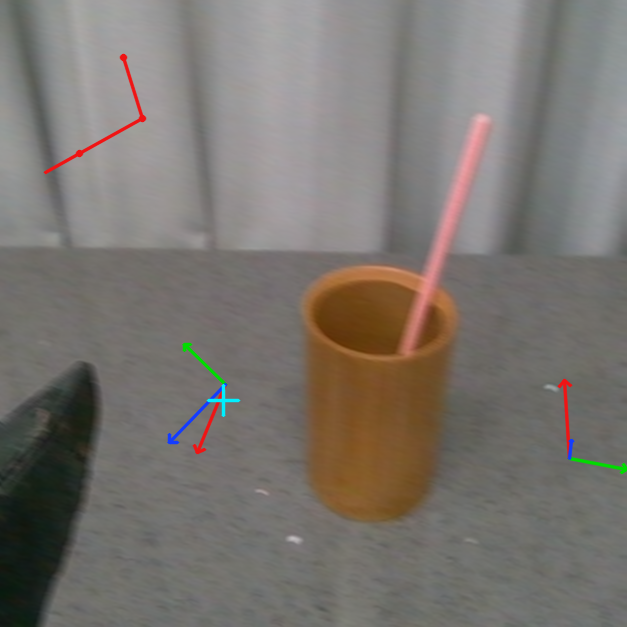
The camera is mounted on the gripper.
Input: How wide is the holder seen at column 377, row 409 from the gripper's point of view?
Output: 0.074m
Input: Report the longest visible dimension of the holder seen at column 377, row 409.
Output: 0.147m
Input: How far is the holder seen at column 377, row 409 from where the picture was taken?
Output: 0.348m
